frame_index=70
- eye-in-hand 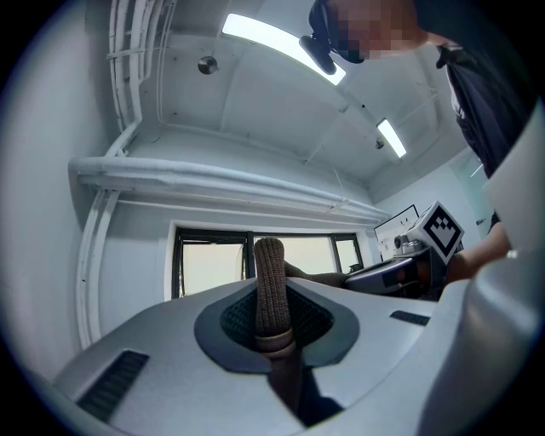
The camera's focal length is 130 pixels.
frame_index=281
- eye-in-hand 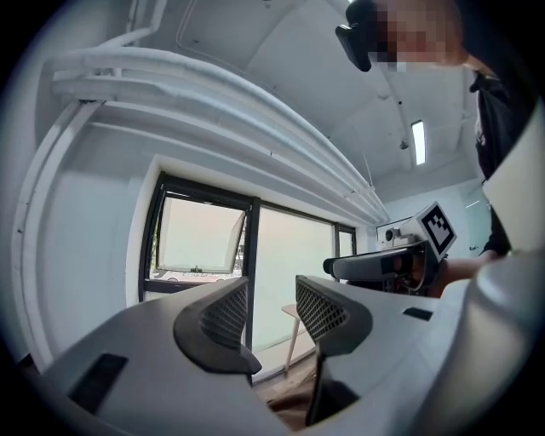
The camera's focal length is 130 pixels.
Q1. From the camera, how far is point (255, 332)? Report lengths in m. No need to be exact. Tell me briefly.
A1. Roughly 1.1 metres.

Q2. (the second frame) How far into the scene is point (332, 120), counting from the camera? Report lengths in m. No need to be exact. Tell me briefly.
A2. Close to 1.8 metres.

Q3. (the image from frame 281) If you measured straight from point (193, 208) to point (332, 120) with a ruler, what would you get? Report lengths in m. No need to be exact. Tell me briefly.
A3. Around 2.4 metres, point to point.

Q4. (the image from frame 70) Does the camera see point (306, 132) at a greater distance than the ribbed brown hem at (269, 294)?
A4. Yep.

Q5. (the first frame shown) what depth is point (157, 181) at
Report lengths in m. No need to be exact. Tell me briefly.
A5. About 0.9 metres.

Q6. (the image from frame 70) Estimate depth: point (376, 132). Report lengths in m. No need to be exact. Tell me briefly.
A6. Looks like 1.8 metres.

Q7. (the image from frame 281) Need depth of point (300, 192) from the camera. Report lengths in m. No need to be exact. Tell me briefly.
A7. 1.4 metres, roughly.

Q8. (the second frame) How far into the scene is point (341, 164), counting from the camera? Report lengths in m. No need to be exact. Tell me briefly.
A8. Roughly 1.0 metres.

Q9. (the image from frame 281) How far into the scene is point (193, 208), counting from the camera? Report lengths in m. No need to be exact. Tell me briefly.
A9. 1.2 metres from the camera.

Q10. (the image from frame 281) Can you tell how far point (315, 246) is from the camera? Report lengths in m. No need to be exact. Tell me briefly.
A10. About 1.9 metres from the camera.

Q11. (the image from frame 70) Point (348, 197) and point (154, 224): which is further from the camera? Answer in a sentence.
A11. Point (348, 197) is deeper.

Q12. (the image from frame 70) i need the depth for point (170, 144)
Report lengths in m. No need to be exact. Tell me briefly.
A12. Close to 1.3 metres.

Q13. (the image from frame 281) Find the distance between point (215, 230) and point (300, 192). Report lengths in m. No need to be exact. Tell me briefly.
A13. Just about 1.0 metres.

